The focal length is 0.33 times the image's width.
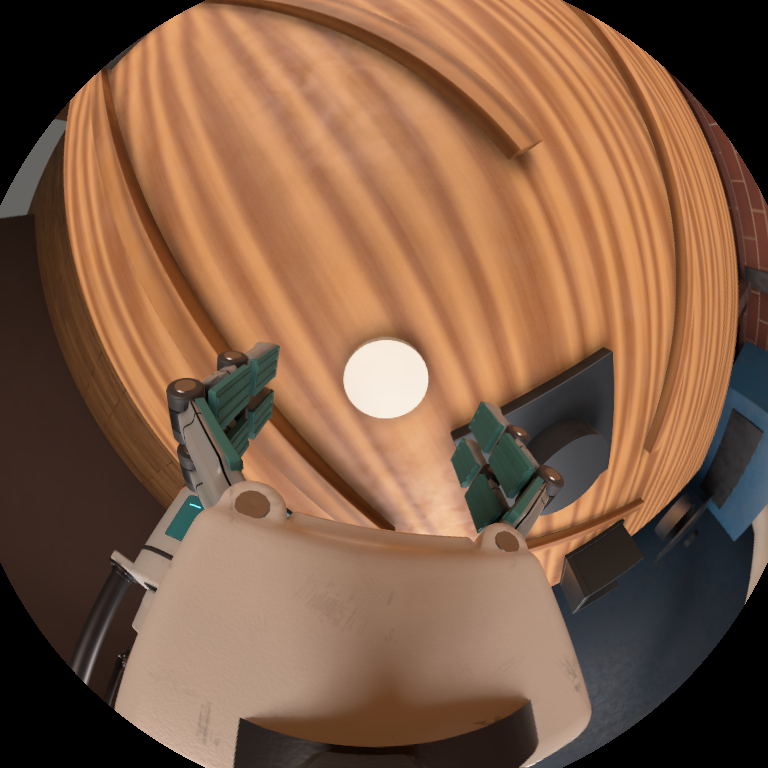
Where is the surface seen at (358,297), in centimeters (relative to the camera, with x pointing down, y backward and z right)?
(-7.4, -20.8, -2.2)

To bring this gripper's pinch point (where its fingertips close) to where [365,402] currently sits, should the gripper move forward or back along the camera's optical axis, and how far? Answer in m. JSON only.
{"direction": "forward", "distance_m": 0.087}

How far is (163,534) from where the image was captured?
0.30 metres

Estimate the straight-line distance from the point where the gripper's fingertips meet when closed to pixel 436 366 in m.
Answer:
0.11

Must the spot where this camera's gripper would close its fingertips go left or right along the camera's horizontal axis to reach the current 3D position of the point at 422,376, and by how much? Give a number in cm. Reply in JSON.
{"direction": "right", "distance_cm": 4.0}

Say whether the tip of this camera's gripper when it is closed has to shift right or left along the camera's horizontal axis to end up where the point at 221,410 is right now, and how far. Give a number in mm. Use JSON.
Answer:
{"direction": "left", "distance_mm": 54}

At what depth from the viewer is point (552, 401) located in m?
0.23

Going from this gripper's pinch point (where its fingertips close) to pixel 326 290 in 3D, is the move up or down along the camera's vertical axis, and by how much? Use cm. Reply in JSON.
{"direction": "up", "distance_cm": 9.5}

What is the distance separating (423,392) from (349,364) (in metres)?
0.07

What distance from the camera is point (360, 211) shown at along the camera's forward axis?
17.8 centimetres

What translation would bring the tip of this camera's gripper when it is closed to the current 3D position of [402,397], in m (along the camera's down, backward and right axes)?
(-0.003, -0.085, 0.023)

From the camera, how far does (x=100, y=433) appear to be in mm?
1263

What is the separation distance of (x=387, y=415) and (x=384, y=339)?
7.3 centimetres

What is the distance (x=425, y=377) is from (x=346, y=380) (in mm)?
71

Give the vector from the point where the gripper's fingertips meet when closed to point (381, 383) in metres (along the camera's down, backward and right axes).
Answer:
(-0.015, -0.080, 0.004)

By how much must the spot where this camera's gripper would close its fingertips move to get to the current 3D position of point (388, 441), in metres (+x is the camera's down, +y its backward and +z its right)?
(0.046, -0.120, 0.011)

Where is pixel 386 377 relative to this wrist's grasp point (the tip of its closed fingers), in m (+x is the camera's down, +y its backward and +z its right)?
(-0.021, -0.077, 0.008)

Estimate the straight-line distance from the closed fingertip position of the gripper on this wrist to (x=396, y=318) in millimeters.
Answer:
100

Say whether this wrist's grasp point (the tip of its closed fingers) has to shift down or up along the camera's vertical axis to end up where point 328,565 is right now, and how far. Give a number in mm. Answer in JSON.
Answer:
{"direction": "down", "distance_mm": 17}

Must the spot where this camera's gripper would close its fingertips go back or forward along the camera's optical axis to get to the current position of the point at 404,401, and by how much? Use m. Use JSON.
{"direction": "forward", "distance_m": 0.087}
